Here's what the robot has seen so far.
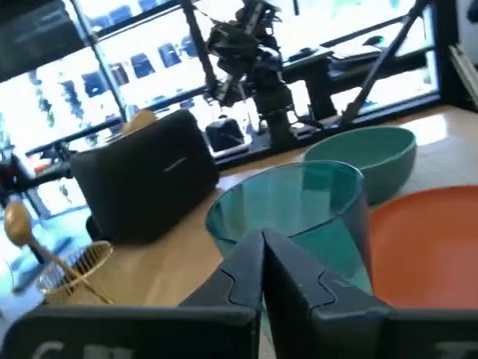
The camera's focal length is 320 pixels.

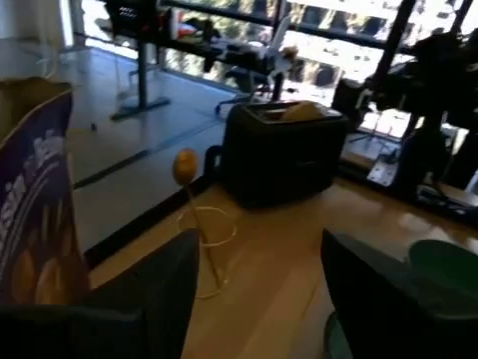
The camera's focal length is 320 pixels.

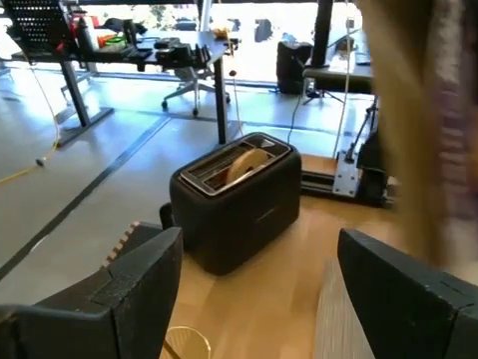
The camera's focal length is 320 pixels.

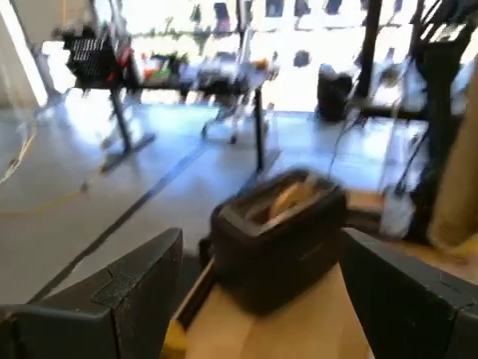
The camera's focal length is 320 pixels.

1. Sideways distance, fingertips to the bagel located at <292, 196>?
right by 9.2 cm
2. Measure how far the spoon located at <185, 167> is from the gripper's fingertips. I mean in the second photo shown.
around 34.7 cm
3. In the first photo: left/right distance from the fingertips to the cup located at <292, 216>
right by 2.7 cm
